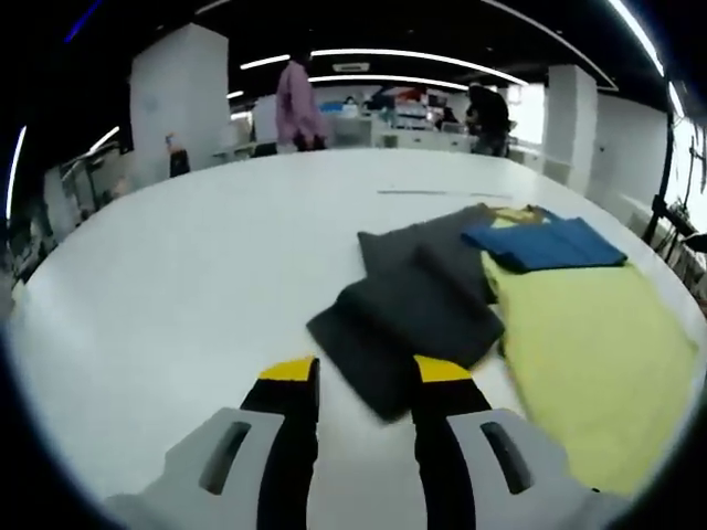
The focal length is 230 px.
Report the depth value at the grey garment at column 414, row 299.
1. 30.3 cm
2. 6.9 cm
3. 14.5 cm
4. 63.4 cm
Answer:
3.
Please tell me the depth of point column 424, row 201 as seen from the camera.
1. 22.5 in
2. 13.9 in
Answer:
2.
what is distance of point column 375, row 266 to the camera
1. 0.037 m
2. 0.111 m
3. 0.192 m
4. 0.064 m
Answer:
3.
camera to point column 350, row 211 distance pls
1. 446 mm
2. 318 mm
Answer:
2.
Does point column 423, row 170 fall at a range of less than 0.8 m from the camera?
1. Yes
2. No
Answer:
1.
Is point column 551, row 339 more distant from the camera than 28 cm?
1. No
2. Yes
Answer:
1.
